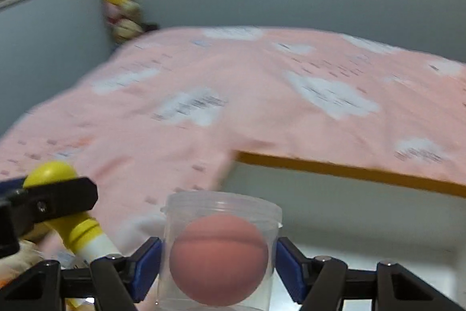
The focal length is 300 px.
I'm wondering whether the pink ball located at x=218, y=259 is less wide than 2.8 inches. Yes
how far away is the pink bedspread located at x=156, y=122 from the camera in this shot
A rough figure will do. Looks like 26 inches.
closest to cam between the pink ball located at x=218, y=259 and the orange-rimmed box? The pink ball is in front.
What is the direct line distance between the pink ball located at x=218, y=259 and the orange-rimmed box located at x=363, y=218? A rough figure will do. About 10 inches.
